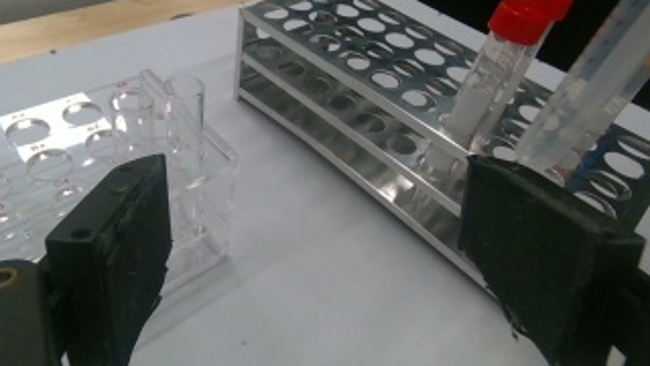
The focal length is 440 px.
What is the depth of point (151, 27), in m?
0.406
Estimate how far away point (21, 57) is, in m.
0.381
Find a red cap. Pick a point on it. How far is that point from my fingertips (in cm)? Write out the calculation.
Where the fingertips would meet: pixel (309, 184), depth ≈ 11.2 cm
Red cap: pixel (518, 23), depth ≈ 17.6 cm
Ahead = object depth - fingertip depth = 17.6 - 11.2 = 6.4 cm
Right of the fingertips ≈ 9.0 cm
Down from the fingertips ≈ -6.4 cm
Straight-line distance = sqrt(ahead^2 + right^2 + down^2) = sqrt(6.4^2 + 9.0^2 + (-6.4)^2) = 12.8 cm
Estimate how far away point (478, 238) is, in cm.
9.3
